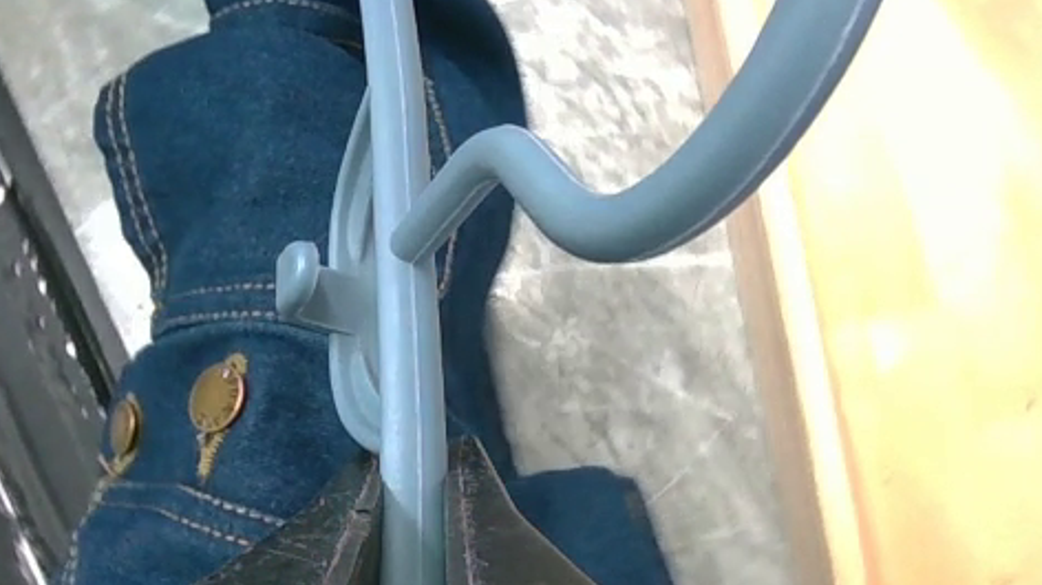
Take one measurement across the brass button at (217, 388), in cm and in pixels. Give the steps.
Physical size ≈ 1.6 cm
Opposite edges: (217, 365), (217, 431)
Size in the image = 431 - 365 = 66 px
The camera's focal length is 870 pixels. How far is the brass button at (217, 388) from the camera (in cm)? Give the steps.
Distance from the camera = focal length × physical size / size in the image = 870 × 1.6 / 66 = 21.1 cm
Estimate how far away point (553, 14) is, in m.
0.481
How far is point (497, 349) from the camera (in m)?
0.451
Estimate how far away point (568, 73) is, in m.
0.475
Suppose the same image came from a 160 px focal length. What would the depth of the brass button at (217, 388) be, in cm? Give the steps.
Distance from the camera = focal length × physical size / size in the image = 160 × 1.6 / 66 = 3.9 cm
